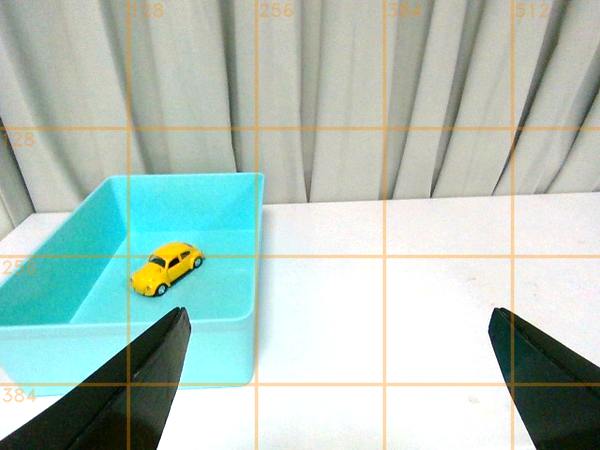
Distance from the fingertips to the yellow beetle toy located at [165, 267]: 391 millimetres.
